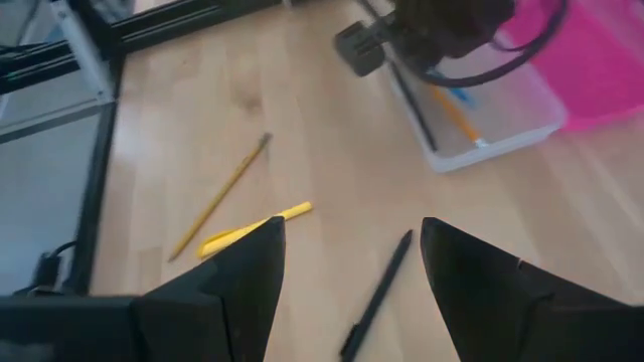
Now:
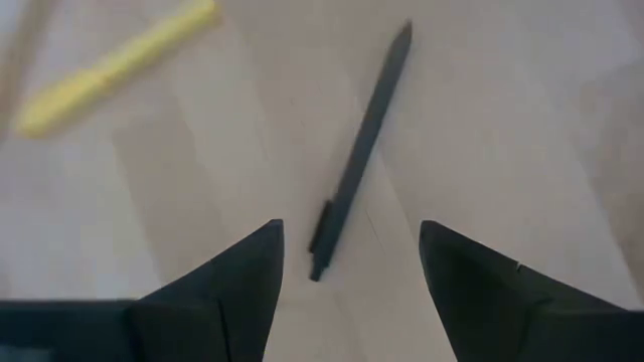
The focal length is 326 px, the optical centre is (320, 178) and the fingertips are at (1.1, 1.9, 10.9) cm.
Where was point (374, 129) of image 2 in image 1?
[387, 283]
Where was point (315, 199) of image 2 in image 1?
[348, 322]
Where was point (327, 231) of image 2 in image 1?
[352, 342]
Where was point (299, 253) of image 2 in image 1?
[334, 356]
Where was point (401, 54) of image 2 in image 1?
[406, 246]
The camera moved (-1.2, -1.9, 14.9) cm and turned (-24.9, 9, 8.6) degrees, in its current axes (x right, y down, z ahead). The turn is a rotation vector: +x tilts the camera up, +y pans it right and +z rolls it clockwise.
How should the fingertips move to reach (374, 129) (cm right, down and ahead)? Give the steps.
Match in image 1: (387, 283)
Lens distortion: small
Without the rotation = (387, 283) rotated by (24.9, -9, -8.6) degrees = (336, 131)
Parallax in x = 336 − 374 = -38 px
Pixels from centre = 336 − 320 = 16 px
Depth = (focal length × move right − pixels from centre × move ahead) ÷ parallax = (326 × (-1.2) − 16 × 14.9) ÷ (-38) = (-391.2 − 238.4) ÷ (-38) = -629.6 ÷ (-38) = 16.6 cm
Right of the camera = (x − centre x) × depth ÷ focal length = (374 − 320) × 16.6 ÷ 326 = 2.7 cm
Down from the camera = (y − centre y) × depth ÷ focal length = (129 − 178) × 16.6 ÷ 326 = -2.5 cm
Offset = (right, down, depth) − fingertips = (2.7, -2.5, 16.6) − (1.1, 1.9, 10.9) = (1.6, -4.4, 5.7) cm
Would closing now pinch that exact spot? no
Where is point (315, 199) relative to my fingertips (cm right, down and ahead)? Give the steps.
Match in image 1: (348, 322)
Lens distortion: small
Without the rotation = (348, 322) rotated by (24.9, -9, -8.6) degrees = (305, 170)
Parallax in y = 170 − 199 = -29 px
Pixels from centre = 170 − 178 = -8 px
Depth = (focal length × move down − pixels from centre × move ahead) ÷ parallax = (326 × (-1.9) − (-8) × 14.9) ÷ (-29) = (-619.4 − (-119.2)) ÷ (-29) = -500.2 ÷ (-29) = 17.2 cm
Right of the camera = (x − centre x) × depth ÷ focal length = (315 − 320) × 17.2 ÷ 326 = -0.3 cm
Down from the camera = (y − centre y) × depth ÷ focal length = (199 − 178) × 17.2 ÷ 326 = 1.1 cm
Offset = (right, down, depth) − fingertips = (-0.3, 1.1, 17.2) − (1.1, 1.9, 10.9) = (-1.4, -0.8, 6.3) cm
Would closing now pinch that exact spot? no
